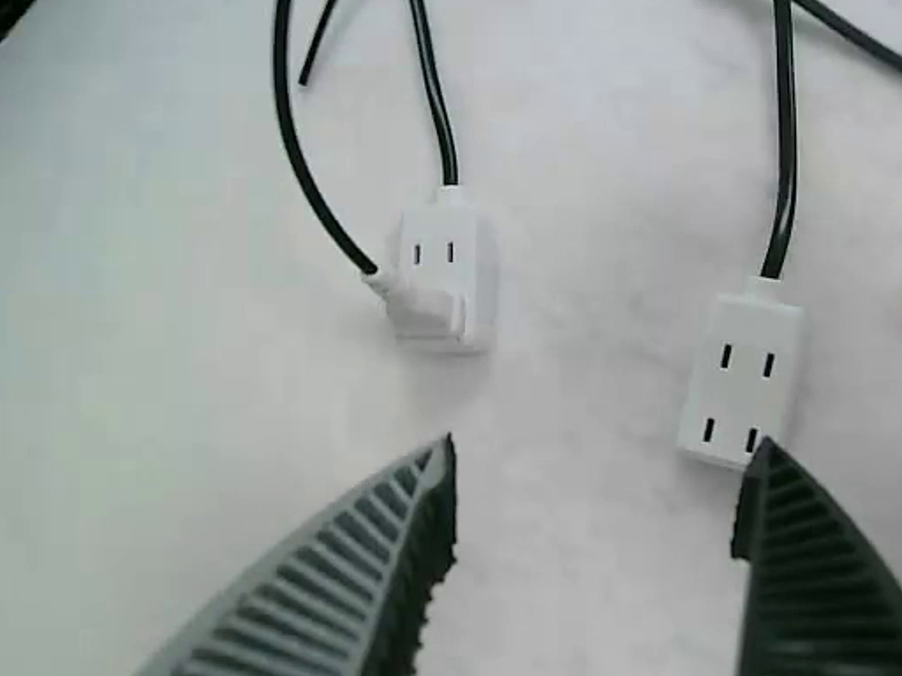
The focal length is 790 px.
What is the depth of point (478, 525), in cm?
26.7
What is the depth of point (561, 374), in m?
0.258
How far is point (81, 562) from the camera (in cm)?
33.1
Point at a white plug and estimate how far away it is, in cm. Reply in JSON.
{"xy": [746, 361], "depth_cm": 23.5}
